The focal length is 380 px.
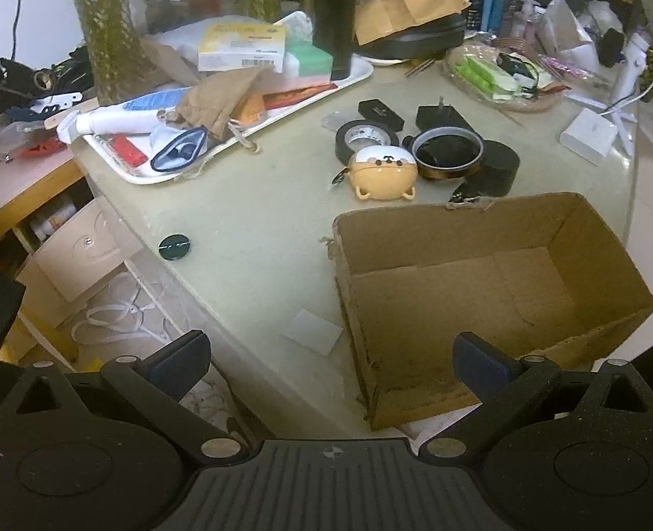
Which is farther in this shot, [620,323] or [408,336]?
[408,336]

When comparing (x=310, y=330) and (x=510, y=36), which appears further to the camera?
(x=510, y=36)

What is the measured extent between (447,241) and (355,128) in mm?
195

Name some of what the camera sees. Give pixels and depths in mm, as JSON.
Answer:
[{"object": "open cardboard box", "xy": [485, 295], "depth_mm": 310}, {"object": "bench", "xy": [244, 213], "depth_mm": 374}]

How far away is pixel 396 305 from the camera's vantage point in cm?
30.2

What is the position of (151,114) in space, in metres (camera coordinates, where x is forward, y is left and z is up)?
(0.417, 0.221, 0.186)

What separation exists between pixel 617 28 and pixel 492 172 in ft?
3.361

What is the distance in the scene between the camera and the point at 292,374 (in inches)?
10.74

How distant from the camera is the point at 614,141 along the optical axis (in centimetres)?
50.7

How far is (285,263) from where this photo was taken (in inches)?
13.22

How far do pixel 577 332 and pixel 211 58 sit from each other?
0.505m

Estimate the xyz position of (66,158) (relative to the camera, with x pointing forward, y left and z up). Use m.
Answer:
(0.567, 0.483, 0.192)

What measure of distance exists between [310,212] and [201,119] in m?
0.158

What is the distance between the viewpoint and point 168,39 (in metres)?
0.468

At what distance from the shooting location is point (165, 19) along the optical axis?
0.624 metres

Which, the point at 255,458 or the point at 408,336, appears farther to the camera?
the point at 408,336

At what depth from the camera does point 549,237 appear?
0.331m

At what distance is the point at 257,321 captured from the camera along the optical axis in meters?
0.300
